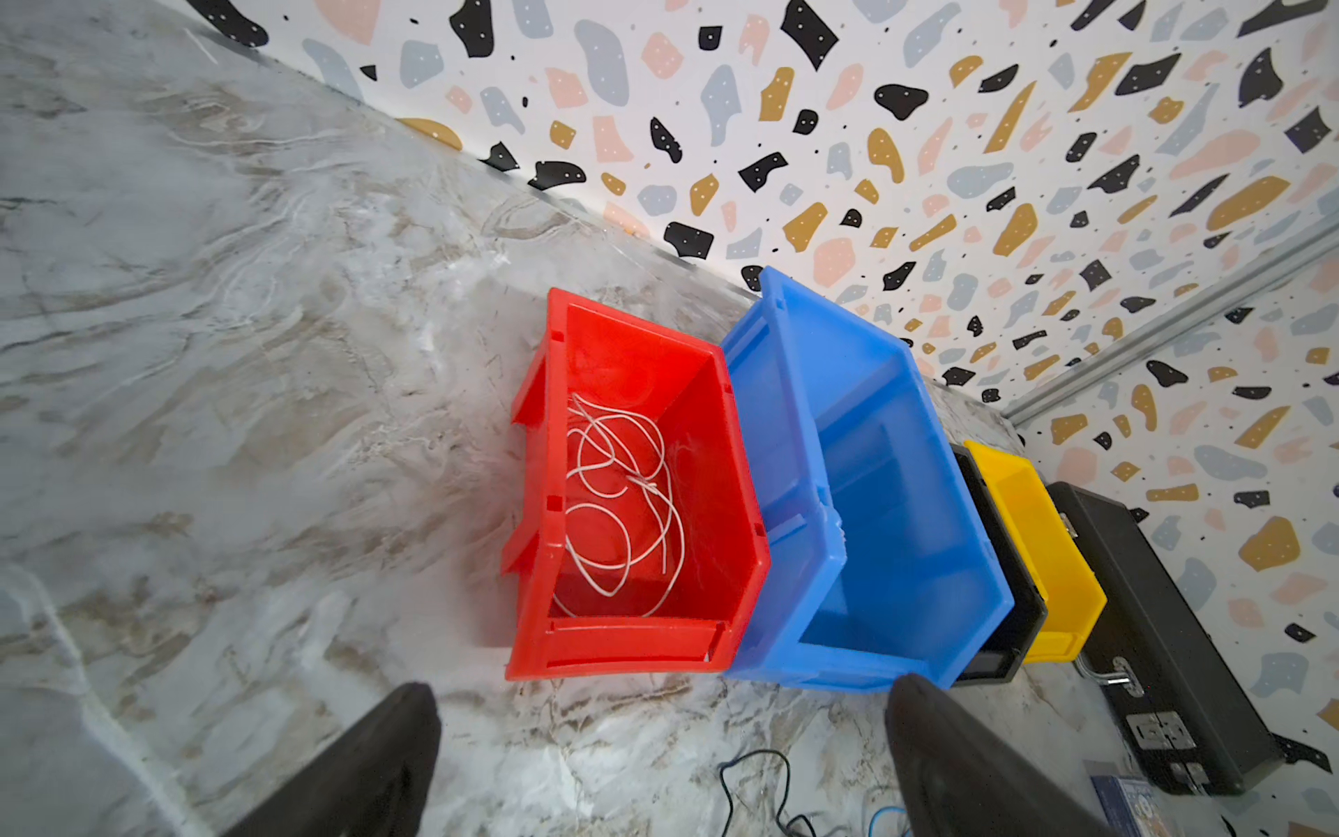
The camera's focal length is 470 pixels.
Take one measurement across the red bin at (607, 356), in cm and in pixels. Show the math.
Real size ≈ 18.2 cm
Opposite edges: (625, 314), (640, 672)
Size in the image = √((640 - 625)² + (672 - 314)²) = 358 px
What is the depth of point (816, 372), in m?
0.392
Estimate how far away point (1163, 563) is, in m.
0.624
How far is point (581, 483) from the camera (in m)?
0.294
